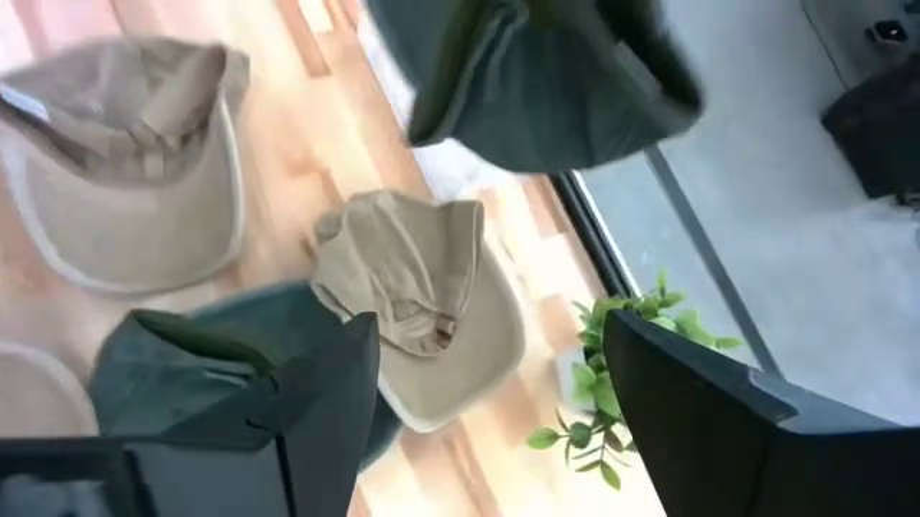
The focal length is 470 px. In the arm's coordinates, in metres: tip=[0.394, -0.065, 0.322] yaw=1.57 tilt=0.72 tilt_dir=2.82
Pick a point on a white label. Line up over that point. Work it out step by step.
White label: pixel (26, 102)
Spot straight below the gripper: (369, 391)
Error right in the picture ~ -0.272 m
Error up in the picture ~ 0.201 m
Picture right, in the arm's axes = (cos(yaw), sin(yaw)) = (cos(1.57), sin(1.57)) = (0.001, 1.000)
Picture up, in the arm's axes = (-sin(yaw), cos(yaw)) = (-1.000, 0.001)
Move = error right * picture right + error up * picture up = -0.272 * (0.001, 1.000) + 0.201 * (-1.000, 0.001) = (-0.201, -0.272) m
Goal = tip + move = (0.394, -0.065) + (-0.201, -0.272) = (0.193, -0.337) m
Length of the move = sqrt((-0.201)**2 + (-0.272)**2) = 0.338 m
Lined up before moving (within 0.02 m)? 0.338 >= 0.02, so no
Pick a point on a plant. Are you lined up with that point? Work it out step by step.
Plant: pixel (595, 437)
Spot straight below the gripper: (369, 391)
Error right in the picture ~ 0.185 m
Error up in the picture ~ -0.038 m
Picture right, in the arm's axes = (cos(yaw), sin(yaw)) = (cos(1.57), sin(1.57)) = (0.001, 1.000)
Picture up, in the arm's axes = (-sin(yaw), cos(yaw)) = (-1.000, 0.001)
Move = error right * picture right + error up * picture up = 0.185 * (0.001, 1.000) + (-0.038) * (-1.000, 0.001) = (0.038, 0.185) m
Goal = tip + move = (0.394, -0.065) + (0.038, 0.185) = (0.432, 0.120) m
Length of the move = sqrt(0.038**2 + 0.185**2) = 0.189 m
Lined up (within 0.02 m)? 0.189 >= 0.02, so no
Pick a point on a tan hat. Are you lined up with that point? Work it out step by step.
Tan hat: pixel (120, 109)
Spot straight below the gripper: (369, 391)
Error right in the picture ~ -0.221 m
Error up in the picture ~ 0.219 m
Picture right, in the arm's axes = (cos(yaw), sin(yaw)) = (cos(1.57), sin(1.57)) = (0.001, 1.000)
Picture up, in the arm's axes = (-sin(yaw), cos(yaw)) = (-1.000, 0.001)
Move = error right * picture right + error up * picture up = -0.221 * (0.001, 1.000) + 0.219 * (-1.000, 0.001) = (-0.219, -0.221) m
Goal = tip + move = (0.394, -0.065) + (-0.219, -0.221) = (0.175, -0.286) m
Length of the move = sqrt((-0.219)**2 + (-0.221)**2) = 0.311 m
Lined up (within 0.02 m)? 0.311 >= 0.02, so no
